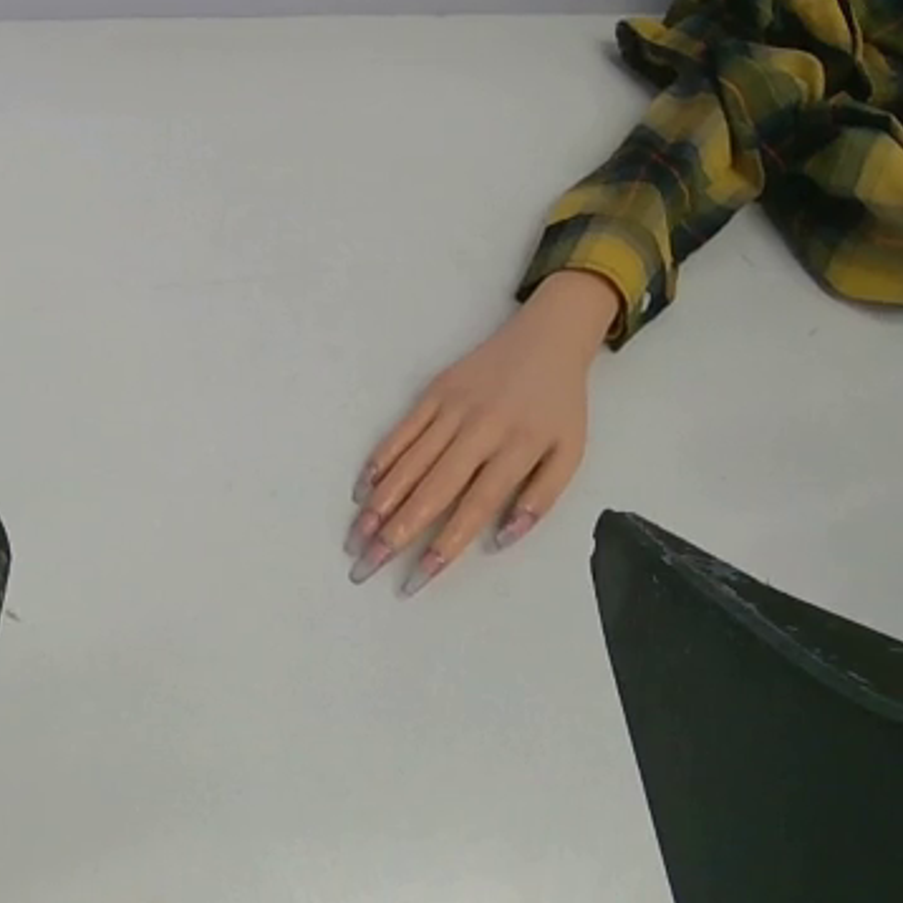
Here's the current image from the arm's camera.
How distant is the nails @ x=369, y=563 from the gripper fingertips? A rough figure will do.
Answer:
13 inches
